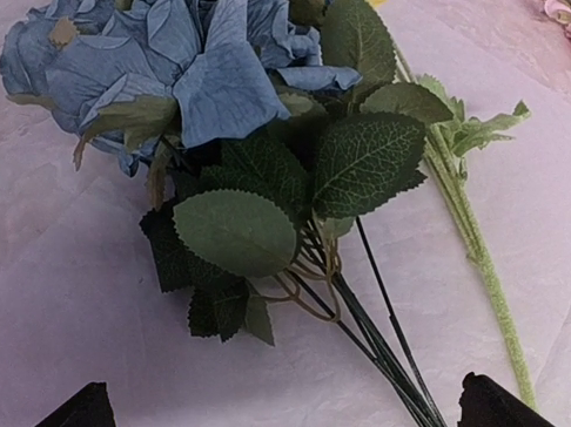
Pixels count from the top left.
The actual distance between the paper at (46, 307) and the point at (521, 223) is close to 27.9 centimetres.
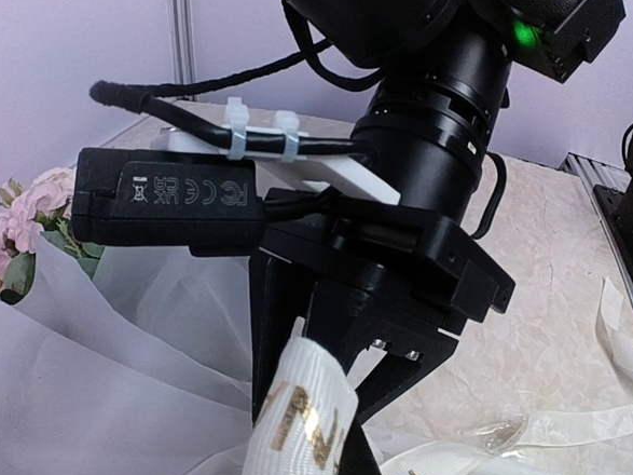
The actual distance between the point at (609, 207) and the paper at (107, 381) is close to 56.4 centimetres.
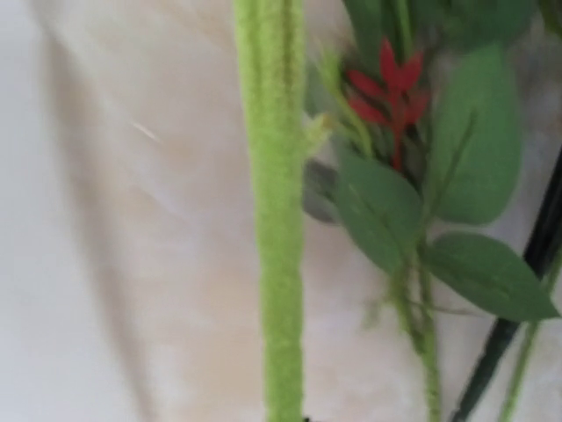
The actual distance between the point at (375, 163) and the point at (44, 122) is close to 11.2 centimetres.
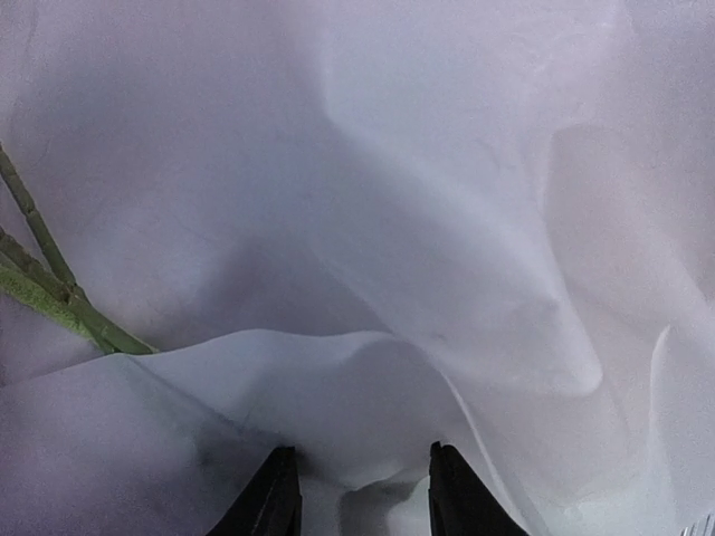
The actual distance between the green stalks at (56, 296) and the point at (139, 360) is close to 3.2 centimetres.
